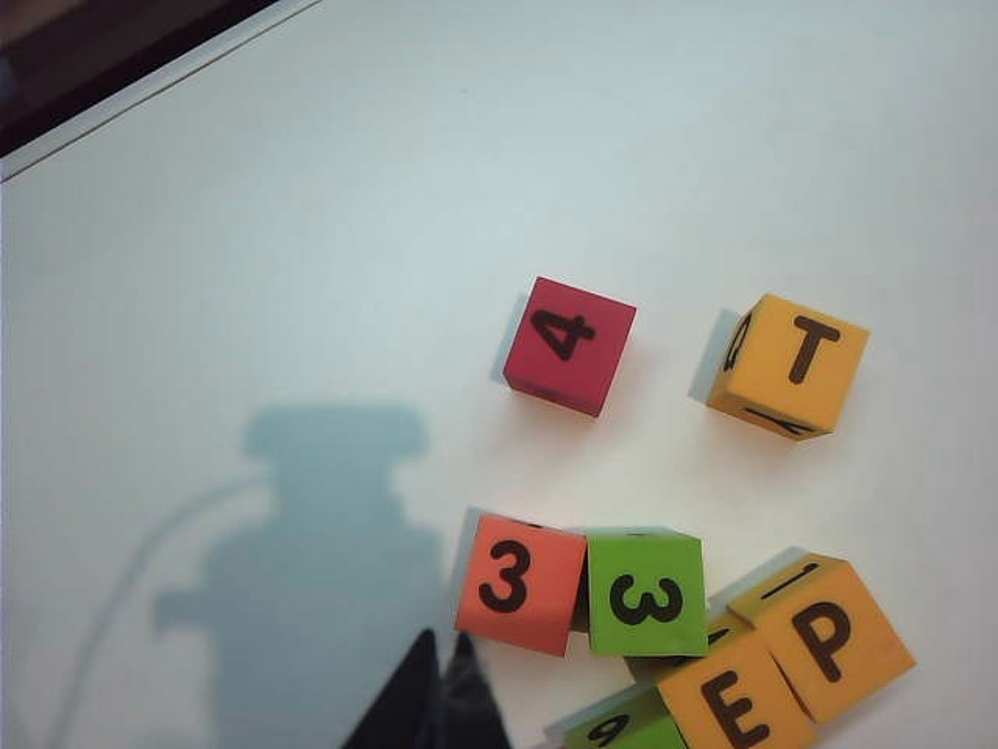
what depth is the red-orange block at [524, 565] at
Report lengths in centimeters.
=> around 32.0 centimeters
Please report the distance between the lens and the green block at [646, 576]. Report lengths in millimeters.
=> around 315 millimeters
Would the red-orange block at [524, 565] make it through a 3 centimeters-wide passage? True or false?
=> false
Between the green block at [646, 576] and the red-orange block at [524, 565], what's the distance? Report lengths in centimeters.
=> around 5.4 centimeters
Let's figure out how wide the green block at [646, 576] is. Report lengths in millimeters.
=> around 50 millimeters
